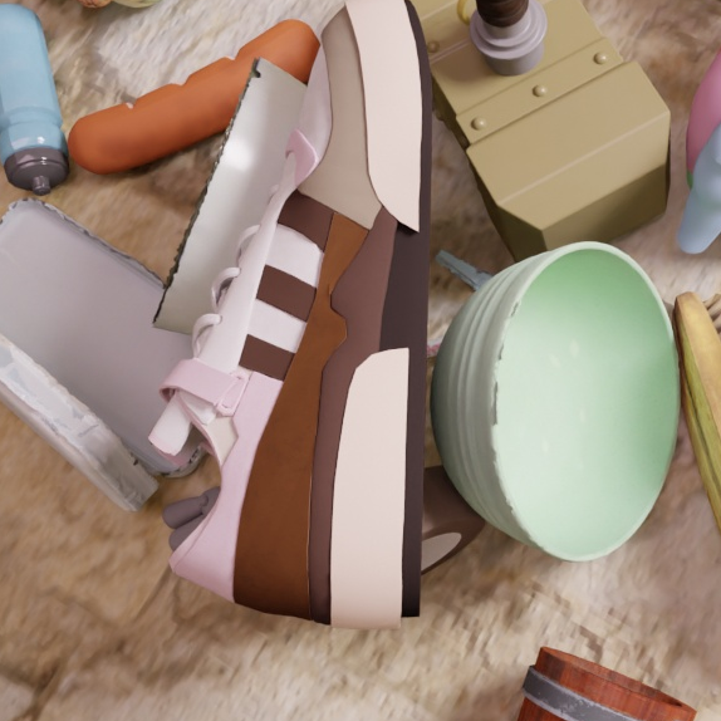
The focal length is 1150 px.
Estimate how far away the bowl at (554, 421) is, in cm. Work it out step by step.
Edge pixels: (568, 244), (566, 561)
Actual size: about 15.5 cm
Apparent size = sqrt((568 - 566)^2 + (561 - 244)^2) = 317 px
Distance = focal length * actual size / apparent size = 1150 * 15.5 / 317 = 56.2 cm
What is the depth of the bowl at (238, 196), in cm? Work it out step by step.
Edge pixels: (285, 73), (180, 335)
Actual size: about 15.2 cm
Apparent size = sqrt((285 - 180)^2 + (335 - 73)^2) = 282 px
Distance = focal length * actual size / apparent size = 1150 * 15.2 / 282 = 62.0 cm
